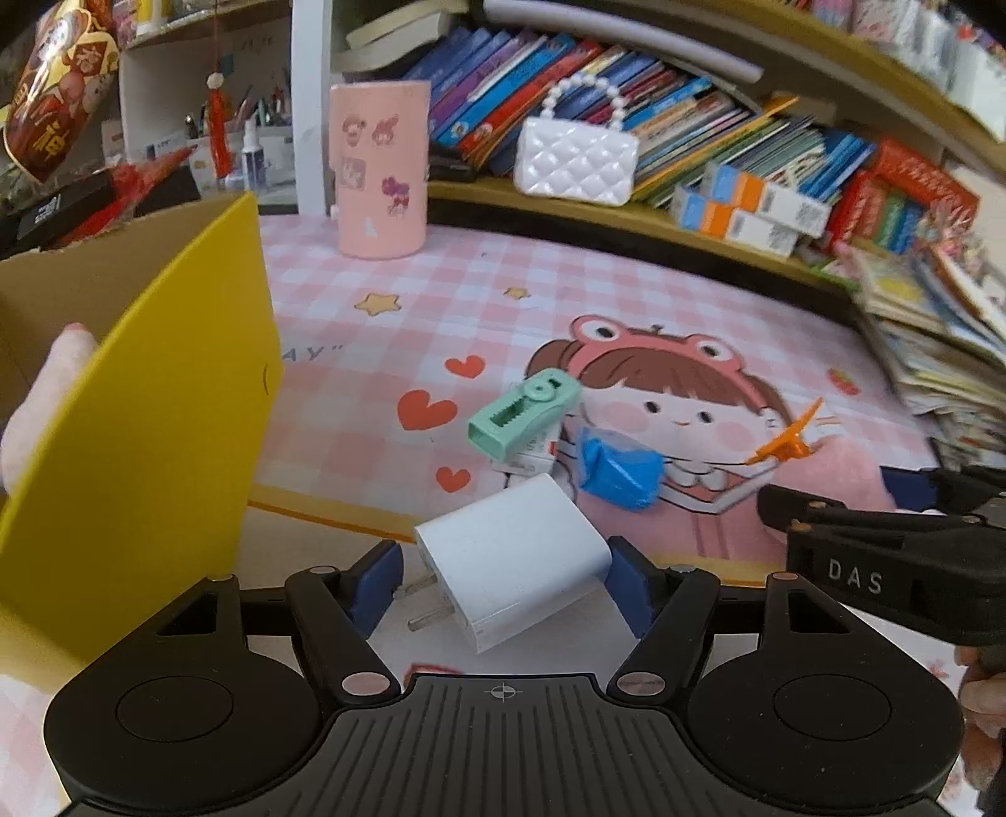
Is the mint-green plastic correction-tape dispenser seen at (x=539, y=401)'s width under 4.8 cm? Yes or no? Yes
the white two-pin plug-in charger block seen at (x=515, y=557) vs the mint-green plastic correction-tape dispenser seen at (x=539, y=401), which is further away The mint-green plastic correction-tape dispenser
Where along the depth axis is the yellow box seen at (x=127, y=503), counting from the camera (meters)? 0.10 m
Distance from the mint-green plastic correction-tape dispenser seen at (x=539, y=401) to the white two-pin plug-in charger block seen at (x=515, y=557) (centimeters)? 10 cm
